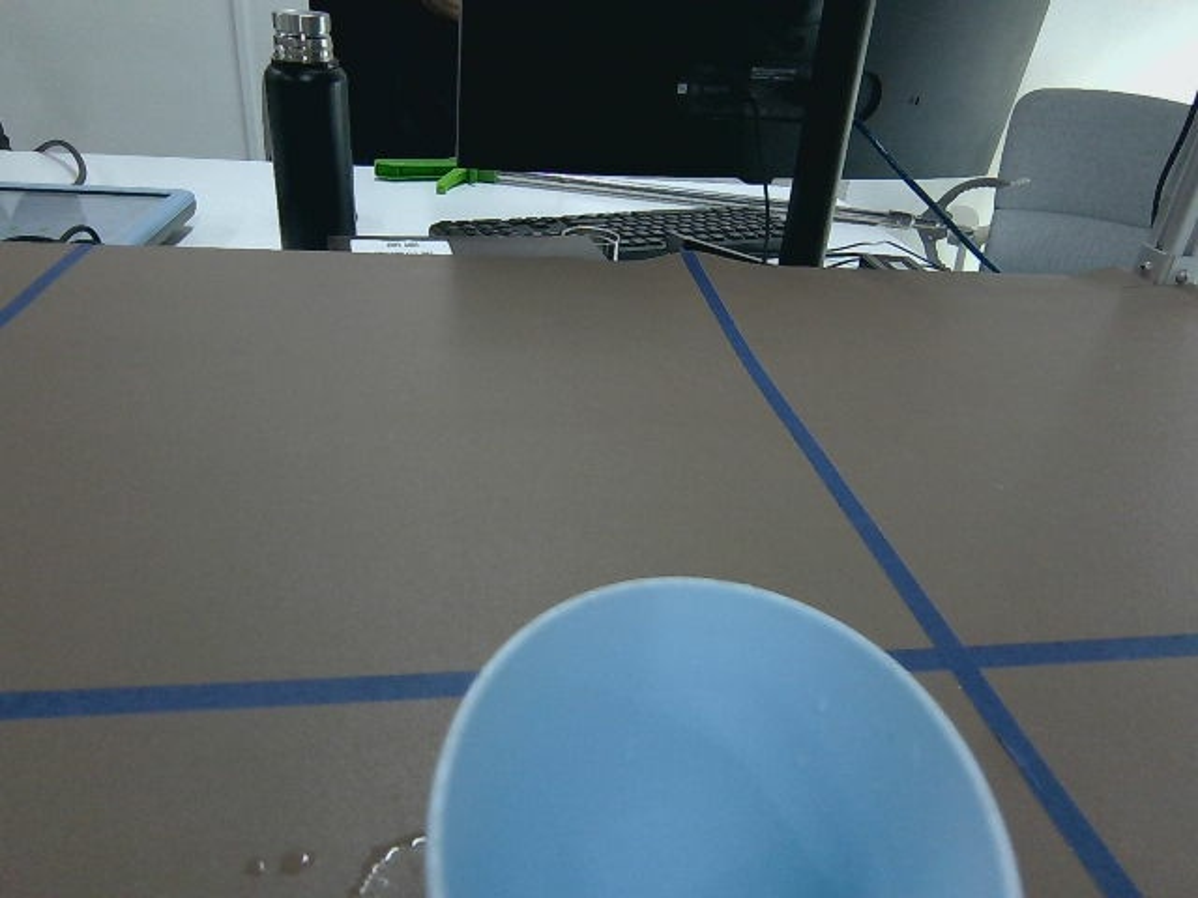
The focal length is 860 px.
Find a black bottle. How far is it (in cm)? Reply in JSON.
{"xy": [306, 83], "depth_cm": 73.4}
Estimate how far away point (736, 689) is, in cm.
16.5
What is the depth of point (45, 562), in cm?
29.0
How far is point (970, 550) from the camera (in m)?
0.34
